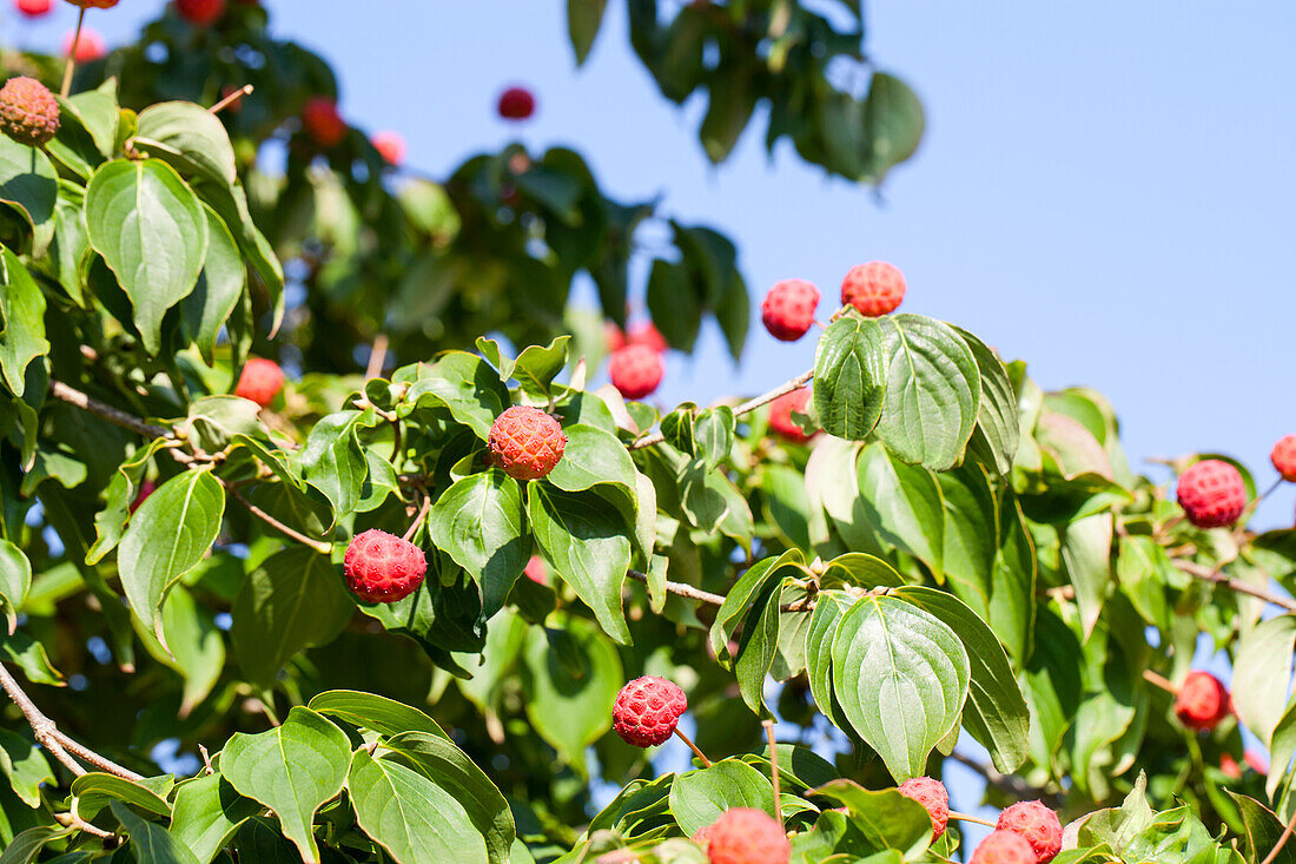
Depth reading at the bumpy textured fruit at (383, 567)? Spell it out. four hundred seventy-six millimetres
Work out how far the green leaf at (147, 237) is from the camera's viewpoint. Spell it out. five hundred thirty-seven millimetres
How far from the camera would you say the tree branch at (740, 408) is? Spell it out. five hundred twelve millimetres
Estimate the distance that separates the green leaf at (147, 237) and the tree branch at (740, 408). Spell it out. one hundred eighty-nine millimetres
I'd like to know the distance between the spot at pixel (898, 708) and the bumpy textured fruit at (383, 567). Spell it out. one hundred forty-four millimetres
